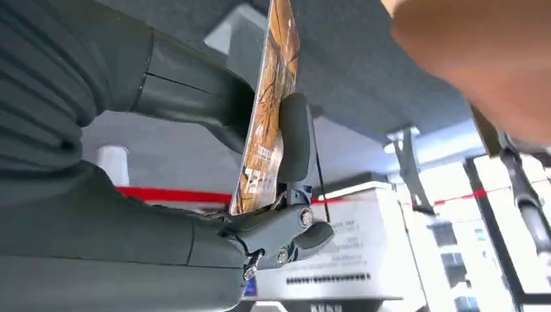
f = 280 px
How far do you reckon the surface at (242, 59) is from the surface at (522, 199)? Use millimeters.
1607 millimeters
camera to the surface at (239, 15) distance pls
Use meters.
1.326 meters
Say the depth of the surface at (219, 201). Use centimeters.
123.9 centimeters
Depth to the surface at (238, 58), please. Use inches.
50.8 inches
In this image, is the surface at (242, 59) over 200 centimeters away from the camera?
No
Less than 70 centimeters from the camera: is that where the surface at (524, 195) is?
No
